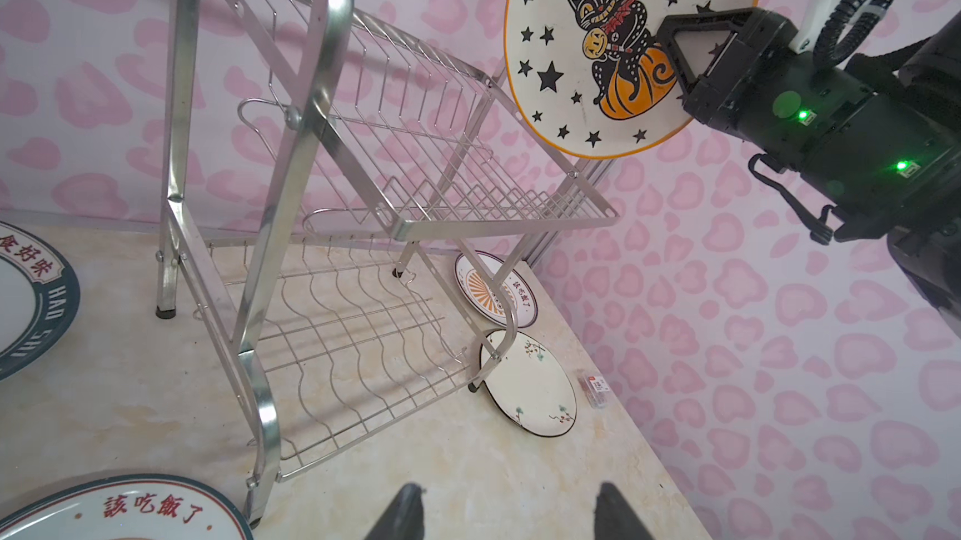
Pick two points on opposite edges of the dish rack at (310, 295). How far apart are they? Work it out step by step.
True span ≈ 40.4 cm
Opposite edges: (159, 276), (487, 75)
Span in the image = √((487 − 159)² + (276 − 75)²) = 385 px
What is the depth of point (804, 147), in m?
0.237
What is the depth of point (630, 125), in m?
0.341
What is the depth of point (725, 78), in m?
0.245
